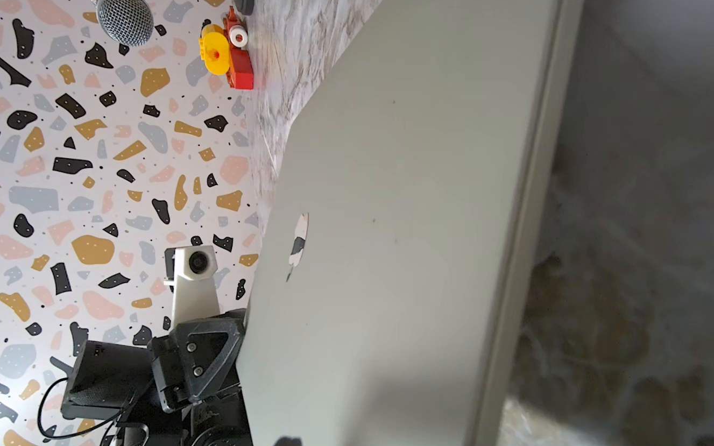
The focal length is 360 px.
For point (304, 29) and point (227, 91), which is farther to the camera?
point (227, 91)

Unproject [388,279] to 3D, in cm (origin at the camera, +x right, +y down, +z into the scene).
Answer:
(0.8, 1.4, 9.2)

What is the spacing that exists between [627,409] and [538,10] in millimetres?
95

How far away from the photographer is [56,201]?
686 millimetres

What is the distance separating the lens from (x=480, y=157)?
72 mm

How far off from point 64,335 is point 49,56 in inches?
18.50

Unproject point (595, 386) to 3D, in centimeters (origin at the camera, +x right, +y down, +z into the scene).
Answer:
(7.0, 4.4, 10.0)

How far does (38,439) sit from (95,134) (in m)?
0.537

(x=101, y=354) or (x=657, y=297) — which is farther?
(x=101, y=354)

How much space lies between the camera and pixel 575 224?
0.102 meters

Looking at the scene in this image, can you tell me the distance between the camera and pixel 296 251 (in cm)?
18.6

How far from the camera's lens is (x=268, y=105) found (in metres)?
0.510

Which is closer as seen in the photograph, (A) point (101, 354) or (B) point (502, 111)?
(B) point (502, 111)

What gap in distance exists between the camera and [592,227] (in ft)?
0.322

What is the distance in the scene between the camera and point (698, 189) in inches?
2.99

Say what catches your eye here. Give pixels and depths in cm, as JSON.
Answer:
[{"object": "yellow-and-red toy block car", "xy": [227, 54], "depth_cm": 62.0}, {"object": "glitter-covered microphone", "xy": [126, 16], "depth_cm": 39.6}]

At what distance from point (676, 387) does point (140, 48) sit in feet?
2.902

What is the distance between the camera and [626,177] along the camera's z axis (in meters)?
0.089
